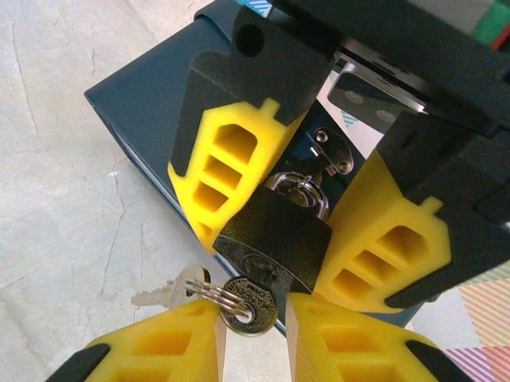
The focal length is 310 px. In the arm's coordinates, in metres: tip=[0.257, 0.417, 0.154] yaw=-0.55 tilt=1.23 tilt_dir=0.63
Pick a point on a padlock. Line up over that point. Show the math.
Padlock: at (275, 239)
Spot straight below the gripper: (256, 310)
Error right in the picture ≈ -0.005 m (measured parallel to the ground, though from here the point appears right of the landing spot)
Error up in the picture ≈ 0.017 m
Picture right, in the arm's axes = (cos(yaw), sin(yaw)) = (cos(-0.55), sin(-0.55)) = (0.853, -0.523)
Picture up, in the arm's axes = (-sin(yaw), cos(yaw)) = (0.523, 0.853)
Move = error right × picture right + error up × picture up = -0.005 × (0.853, -0.523) + 0.017 × (0.523, 0.853) = (0.005, 0.017) m
Target = tip + move = (0.257, 0.417) + (0.005, 0.017) = (0.262, 0.434) m
Length of the move = √(0.005² + 0.017²) = 0.018 m
Lined up before moving (within 0.02 m)? 0.018 < 0.02, so yes
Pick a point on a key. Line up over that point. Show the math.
Key: at (248, 305)
Spot straight below the gripper: (256, 310)
Error right in the picture ≈ -0.008 m
Error up in the picture ≈ -0.001 m
Picture right, in the arm's axes = (cos(yaw), sin(yaw)) = (cos(-0.55), sin(-0.55)) = (0.853, -0.523)
Picture up, in the arm's axes = (-sin(yaw), cos(yaw)) = (0.523, 0.853)
Move = error right × picture right + error up × picture up = -0.008 × (0.853, -0.523) + (-0.001) × (0.523, 0.853) = (-0.007, 0.003) m
Target = tip + move = (0.257, 0.417) + (-0.007, 0.003) = (0.250, 0.420) m
Length of the move = √((-0.007)² + 0.003²) = 0.008 m
Lined up before moving (within 0.02 m)? 0.008 < 0.02, so yes
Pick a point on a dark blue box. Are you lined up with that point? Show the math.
Dark blue box: at (152, 104)
Spot straight below the gripper: (256, 310)
Error right in the picture ≈ -0.038 m
Error up in the picture ≈ 0.077 m
Picture right, in the arm's axes = (cos(yaw), sin(yaw)) = (cos(-0.55), sin(-0.55)) = (0.853, -0.523)
Picture up, in the arm's axes = (-sin(yaw), cos(yaw)) = (0.523, 0.853)
Move = error right × picture right + error up × picture up = -0.038 × (0.853, -0.523) + 0.077 × (0.523, 0.853) = (0.008, 0.086) m
Target = tip + move = (0.257, 0.417) + (0.008, 0.086) = (0.265, 0.503) m
Length of the move = √(0.008² + 0.086²) = 0.086 m
Lined up (within 0.02 m)? 0.086 ≥ 0.02, so no
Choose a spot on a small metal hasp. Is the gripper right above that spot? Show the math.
Small metal hasp: at (331, 152)
Spot straight below the gripper: (256, 310)
Error right in the picture ≈ 0.017 m
Error up in the picture ≈ 0.057 m
Picture right, in the arm's axes = (cos(yaw), sin(yaw)) = (cos(-0.55), sin(-0.55)) = (0.853, -0.523)
Picture up, in the arm's axes = (-sin(yaw), cos(yaw)) = (0.523, 0.853)
Move = error right × picture right + error up × picture up = 0.017 × (0.853, -0.523) + 0.057 × (0.523, 0.853) = (0.044, 0.040) m
Target = tip + move = (0.257, 0.417) + (0.044, 0.040) = (0.301, 0.457) m
Length of the move = √(0.044² + 0.040²) = 0.059 m
Lined up (within 0.02 m)? 0.059 ≥ 0.02, so no
